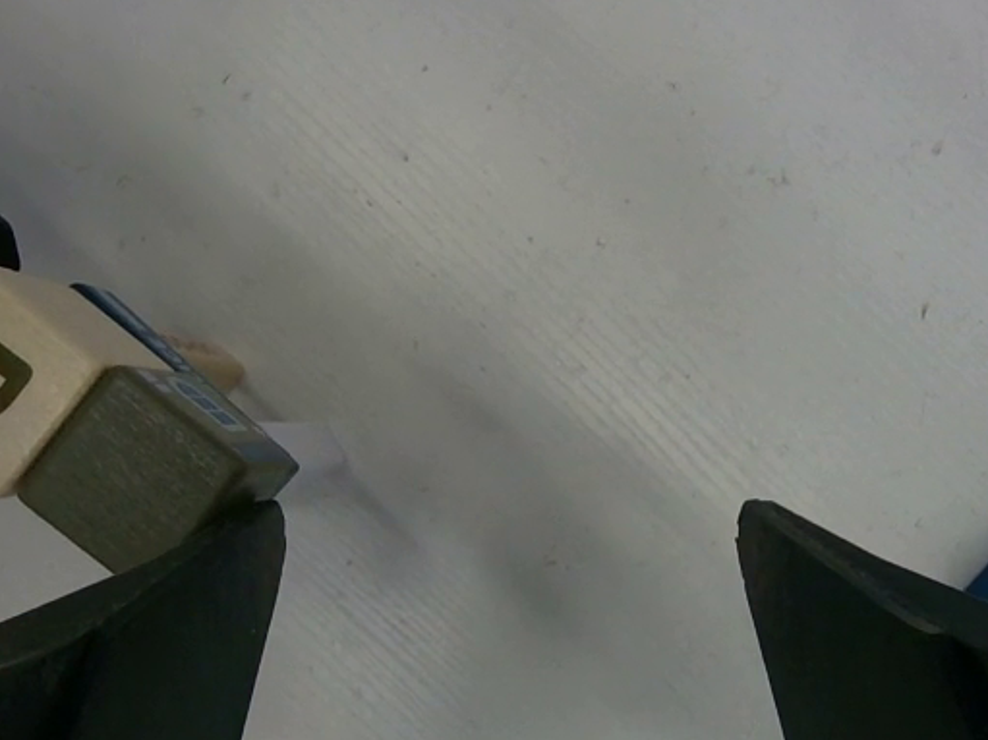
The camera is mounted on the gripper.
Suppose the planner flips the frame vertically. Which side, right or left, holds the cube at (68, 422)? left
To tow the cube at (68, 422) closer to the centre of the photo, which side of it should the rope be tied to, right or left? right
